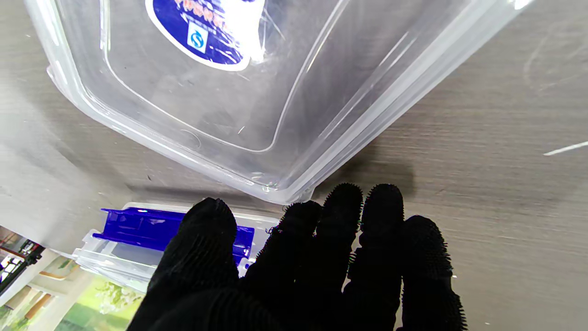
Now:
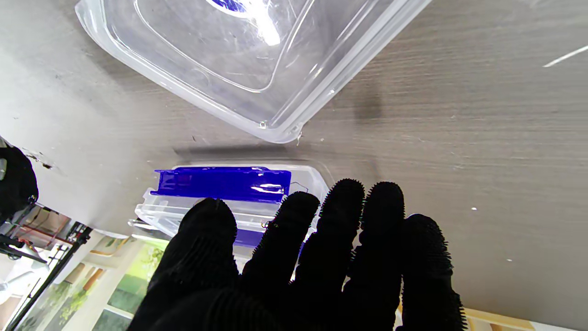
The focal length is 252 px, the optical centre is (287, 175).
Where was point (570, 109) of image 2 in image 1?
[566, 199]
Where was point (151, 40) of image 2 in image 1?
[91, 75]
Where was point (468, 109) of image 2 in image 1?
[455, 187]
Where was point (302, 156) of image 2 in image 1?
[271, 208]
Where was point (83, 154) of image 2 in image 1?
[27, 177]
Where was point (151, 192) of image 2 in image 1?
[94, 235]
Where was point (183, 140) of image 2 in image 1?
[137, 178]
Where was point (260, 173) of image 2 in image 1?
hidden
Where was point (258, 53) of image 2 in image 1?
[218, 103]
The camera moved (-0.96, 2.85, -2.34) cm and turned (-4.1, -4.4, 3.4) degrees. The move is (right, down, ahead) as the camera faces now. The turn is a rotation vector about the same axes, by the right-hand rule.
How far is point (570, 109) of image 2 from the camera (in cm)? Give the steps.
Match in image 1: (566, 199)
Lens distortion: too large to triangulate
Depth by eye ~ 12.2 cm
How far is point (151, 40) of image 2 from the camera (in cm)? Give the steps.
Match in image 1: (91, 75)
Lens distortion: small
Without the rotation = (91, 75) rotated by (4.1, 4.4, -3.4) degrees = (110, 71)
Parallax in x = 110 - 151 = -41 px
Pixels from centre = 110 - 287 = -177 px
Depth = (focal length * move right - pixels from centre * move ahead) / parallax = (252 * (-0.96) - (-177) * (-2.34)) / (-41) = (-241.92 - 414.18) / (-41) = -656.1 / (-41) = 16.0 cm
